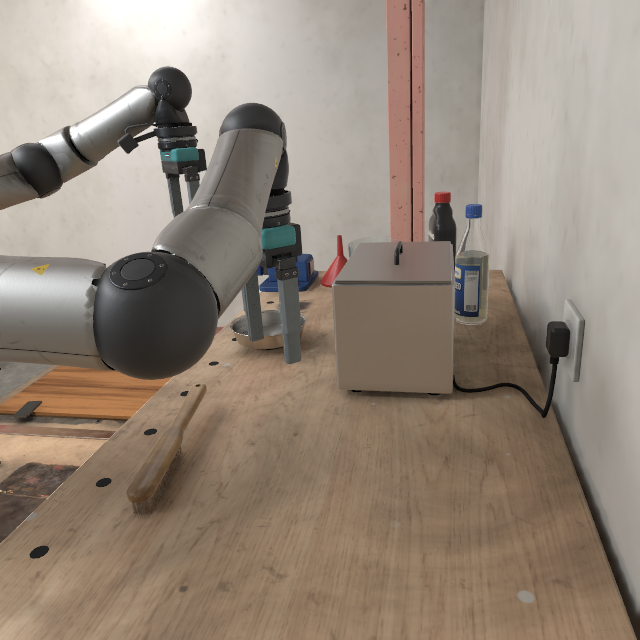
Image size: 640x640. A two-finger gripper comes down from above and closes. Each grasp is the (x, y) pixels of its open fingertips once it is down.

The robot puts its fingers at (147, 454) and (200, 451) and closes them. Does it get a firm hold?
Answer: Yes

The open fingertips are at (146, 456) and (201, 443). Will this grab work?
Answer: Yes

